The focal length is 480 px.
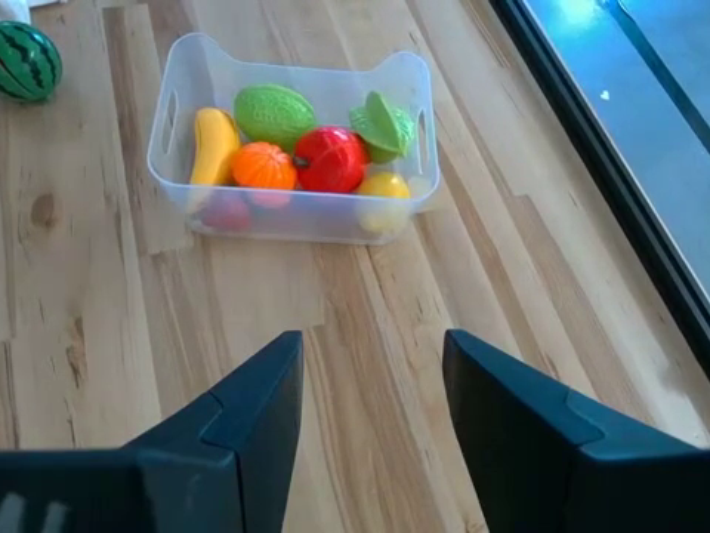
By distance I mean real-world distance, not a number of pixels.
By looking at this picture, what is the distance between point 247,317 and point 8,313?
6.73 inches

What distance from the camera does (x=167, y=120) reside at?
350 millimetres

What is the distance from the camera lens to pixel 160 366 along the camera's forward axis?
33.0 centimetres

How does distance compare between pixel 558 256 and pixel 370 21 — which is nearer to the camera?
pixel 558 256

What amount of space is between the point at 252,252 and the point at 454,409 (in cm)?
30.2

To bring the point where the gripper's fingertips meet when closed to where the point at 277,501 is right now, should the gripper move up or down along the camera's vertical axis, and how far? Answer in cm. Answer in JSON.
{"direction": "down", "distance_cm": 2.0}

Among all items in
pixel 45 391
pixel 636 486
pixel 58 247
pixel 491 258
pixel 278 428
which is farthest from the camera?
pixel 491 258

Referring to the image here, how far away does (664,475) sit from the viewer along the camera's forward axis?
0.147 feet

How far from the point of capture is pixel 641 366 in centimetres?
38.8

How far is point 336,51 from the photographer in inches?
19.37

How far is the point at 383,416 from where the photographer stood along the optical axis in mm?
339

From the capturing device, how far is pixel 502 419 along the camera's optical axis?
0.077 m

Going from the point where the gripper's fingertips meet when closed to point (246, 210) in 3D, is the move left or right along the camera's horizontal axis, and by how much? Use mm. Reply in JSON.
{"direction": "left", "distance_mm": 82}

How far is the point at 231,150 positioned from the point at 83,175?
12.9 cm

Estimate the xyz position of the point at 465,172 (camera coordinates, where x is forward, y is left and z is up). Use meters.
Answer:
(0.446, -0.101, 0.086)

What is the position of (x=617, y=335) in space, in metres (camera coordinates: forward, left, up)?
(0.396, -0.212, -0.056)

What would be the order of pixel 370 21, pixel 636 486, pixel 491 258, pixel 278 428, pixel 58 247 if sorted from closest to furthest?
pixel 636 486
pixel 278 428
pixel 58 247
pixel 491 258
pixel 370 21

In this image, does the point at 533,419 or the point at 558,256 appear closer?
the point at 533,419

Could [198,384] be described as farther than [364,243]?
No

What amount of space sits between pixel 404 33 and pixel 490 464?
1.715ft

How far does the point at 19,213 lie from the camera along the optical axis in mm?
363

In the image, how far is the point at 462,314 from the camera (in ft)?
1.255

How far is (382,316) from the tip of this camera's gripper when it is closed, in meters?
0.263

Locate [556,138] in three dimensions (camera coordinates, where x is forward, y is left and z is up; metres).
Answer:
(0.483, -0.199, 0.127)

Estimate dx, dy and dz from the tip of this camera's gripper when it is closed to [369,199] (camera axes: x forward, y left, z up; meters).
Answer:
(0.217, -0.004, 0.065)

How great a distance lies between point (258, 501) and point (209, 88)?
40.5 centimetres

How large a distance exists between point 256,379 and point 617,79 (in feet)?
6.729
